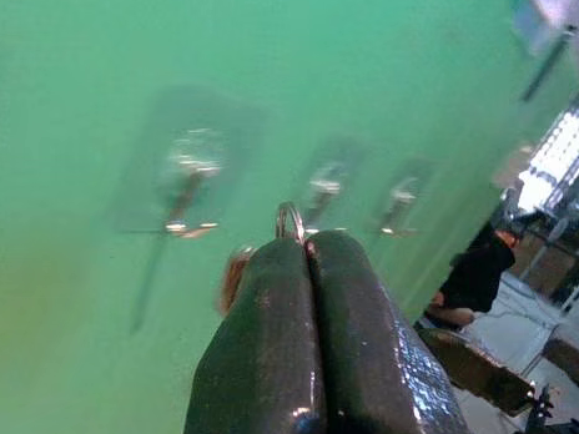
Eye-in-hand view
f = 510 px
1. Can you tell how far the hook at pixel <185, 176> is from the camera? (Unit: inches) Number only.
7.6
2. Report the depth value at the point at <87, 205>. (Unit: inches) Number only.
6.6
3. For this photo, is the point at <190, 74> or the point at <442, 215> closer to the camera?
point at <190, 74>
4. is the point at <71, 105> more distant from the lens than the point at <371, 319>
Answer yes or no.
Yes.
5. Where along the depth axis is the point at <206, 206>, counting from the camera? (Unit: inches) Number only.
8.3
